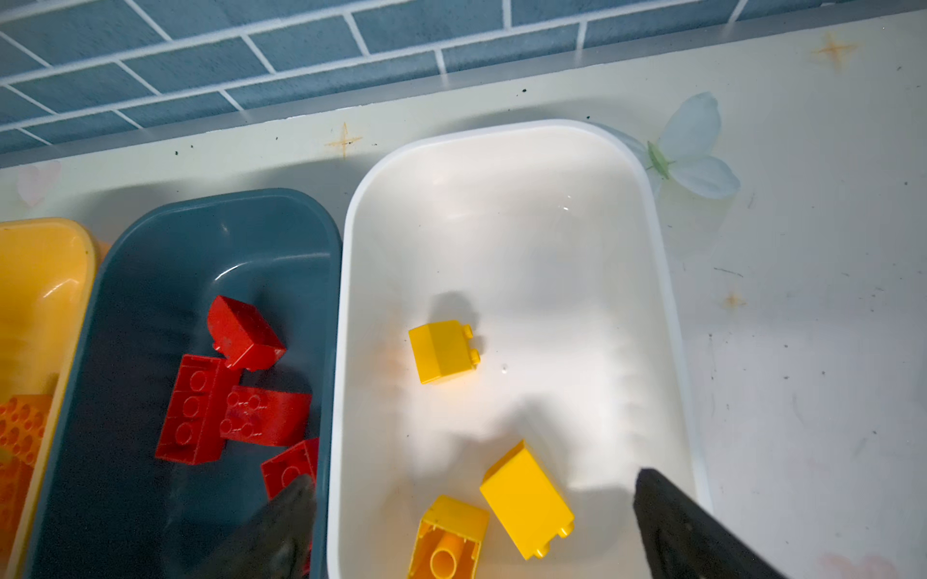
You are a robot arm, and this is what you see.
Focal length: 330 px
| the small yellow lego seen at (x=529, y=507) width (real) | 3.2 cm. |
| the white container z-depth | 23.8 cm. |
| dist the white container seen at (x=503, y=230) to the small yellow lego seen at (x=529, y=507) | 16.3 cm. |
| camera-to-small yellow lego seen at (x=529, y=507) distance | 16.6 cm. |
